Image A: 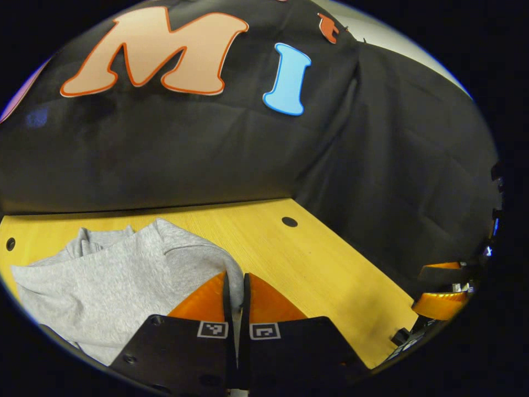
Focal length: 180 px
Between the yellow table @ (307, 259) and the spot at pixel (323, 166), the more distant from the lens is the spot at pixel (323, 166).
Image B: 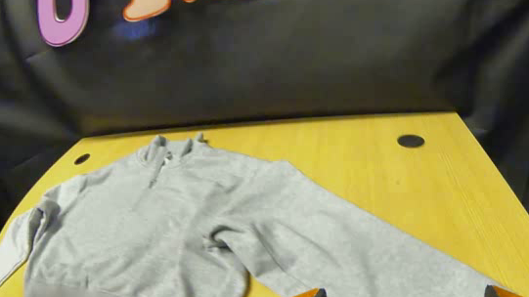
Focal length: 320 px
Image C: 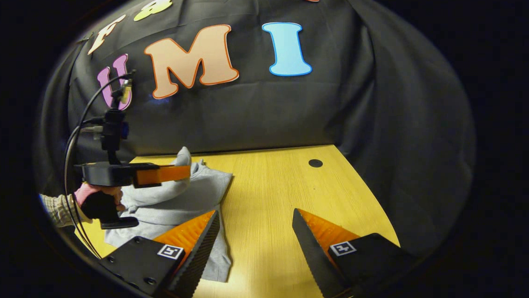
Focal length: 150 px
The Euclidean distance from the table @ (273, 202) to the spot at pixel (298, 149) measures 33.4 cm.
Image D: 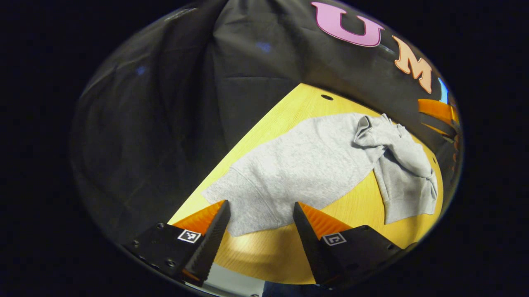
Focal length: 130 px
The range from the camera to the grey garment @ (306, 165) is 20.7 cm.
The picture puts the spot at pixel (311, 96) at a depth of 43.3 cm.
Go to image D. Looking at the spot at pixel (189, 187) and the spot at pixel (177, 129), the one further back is the spot at pixel (189, 187).
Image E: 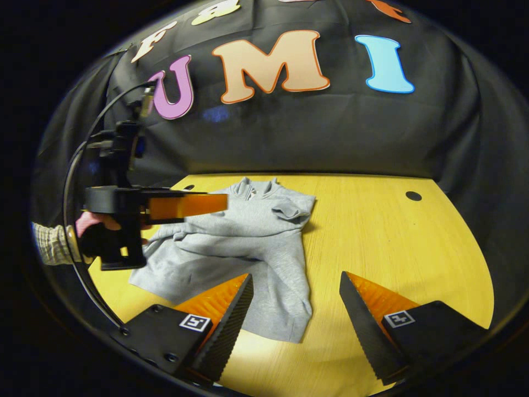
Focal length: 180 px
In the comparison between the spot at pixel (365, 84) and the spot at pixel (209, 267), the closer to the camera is the spot at pixel (209, 267).
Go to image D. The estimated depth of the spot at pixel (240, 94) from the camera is 55.2 cm.
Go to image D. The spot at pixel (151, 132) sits 28.2 cm from the camera.
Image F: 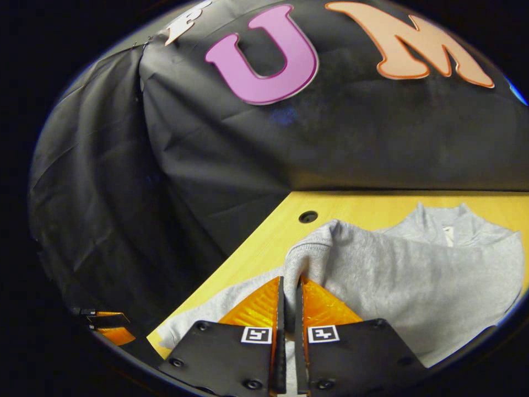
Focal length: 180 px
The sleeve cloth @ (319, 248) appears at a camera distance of 13.3 cm.
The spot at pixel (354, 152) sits 37.6 cm from the camera.
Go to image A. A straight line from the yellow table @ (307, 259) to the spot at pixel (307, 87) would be 54.2 cm long.
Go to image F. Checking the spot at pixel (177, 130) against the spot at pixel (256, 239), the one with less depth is the spot at pixel (256, 239).
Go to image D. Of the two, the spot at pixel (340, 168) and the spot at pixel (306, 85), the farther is the spot at pixel (306, 85).
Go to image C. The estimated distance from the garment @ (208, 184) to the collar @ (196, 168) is 13.4 cm.
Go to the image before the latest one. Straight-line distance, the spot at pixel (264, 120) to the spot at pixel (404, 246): 59.2 cm.
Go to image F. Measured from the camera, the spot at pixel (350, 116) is 32.6 cm away.
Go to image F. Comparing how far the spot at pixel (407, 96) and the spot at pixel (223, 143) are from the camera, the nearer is the spot at pixel (407, 96).
